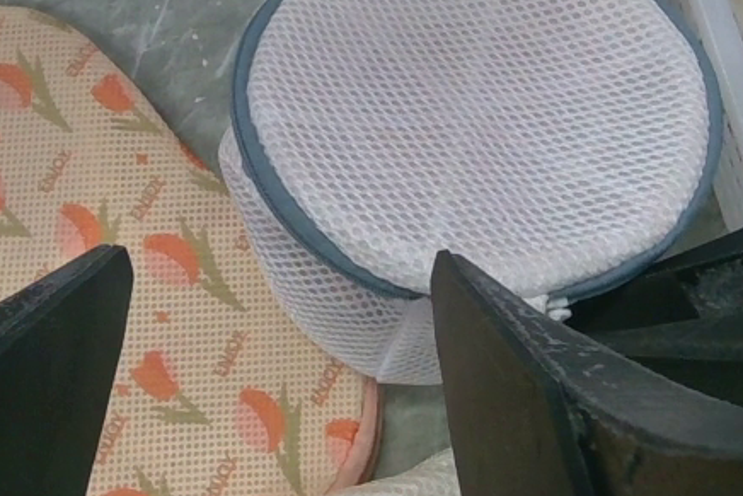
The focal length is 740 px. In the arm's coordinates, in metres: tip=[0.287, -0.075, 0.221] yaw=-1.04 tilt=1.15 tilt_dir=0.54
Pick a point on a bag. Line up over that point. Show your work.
Bag: at (474, 111)
Where the gripper would land: (304, 309)
Gap right in the picture ≈ 0.058 m
Gap up in the picture ≈ 0.062 m
Picture right, in the arm's axes = (cos(yaw), sin(yaw)) = (cos(-1.04), sin(-1.04)) = (0.506, -0.862)
Picture up, in the arm's axes = (-sin(yaw), cos(yaw)) = (0.862, 0.506)
Move = gap right × picture right + gap up × picture up = 0.058 × (0.506, -0.862) + 0.062 × (0.862, 0.506) = (0.083, -0.019) m
Target = tip + move = (0.287, -0.075) + (0.083, -0.019) = (0.370, -0.094) m
Length of the move = √(0.083² + (-0.019)²) = 0.085 m
Lined up before moving (within 0.02 m)? 0.085 ≥ 0.02, so no
